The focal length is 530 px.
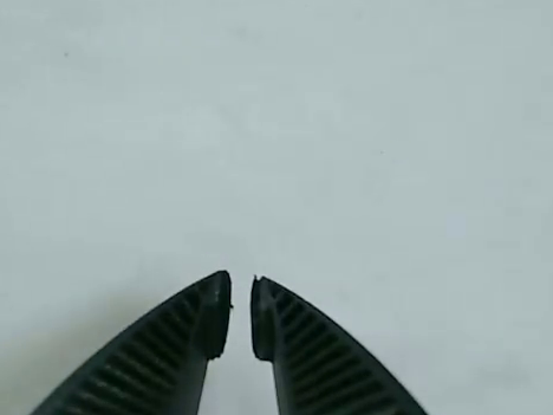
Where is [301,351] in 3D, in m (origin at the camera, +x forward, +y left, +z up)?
(0.106, -0.005, -0.029)

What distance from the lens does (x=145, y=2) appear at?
188mm

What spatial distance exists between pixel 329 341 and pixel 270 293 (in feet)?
0.08

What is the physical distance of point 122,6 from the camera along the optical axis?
18.5 centimetres

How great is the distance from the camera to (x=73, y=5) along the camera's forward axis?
0.18 metres

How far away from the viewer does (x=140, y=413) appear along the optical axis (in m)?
0.09

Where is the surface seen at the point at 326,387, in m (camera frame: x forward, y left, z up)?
(0.096, -0.009, -0.033)

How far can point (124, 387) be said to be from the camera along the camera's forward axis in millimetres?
95

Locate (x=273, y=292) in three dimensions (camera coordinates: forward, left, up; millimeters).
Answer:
(127, 1, -20)

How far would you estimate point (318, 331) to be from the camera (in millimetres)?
111

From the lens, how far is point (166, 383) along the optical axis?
9.7 cm

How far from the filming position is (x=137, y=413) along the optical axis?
9.0 centimetres

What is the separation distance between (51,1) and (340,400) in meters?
0.16

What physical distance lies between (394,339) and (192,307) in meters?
0.10

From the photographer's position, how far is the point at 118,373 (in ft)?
0.32
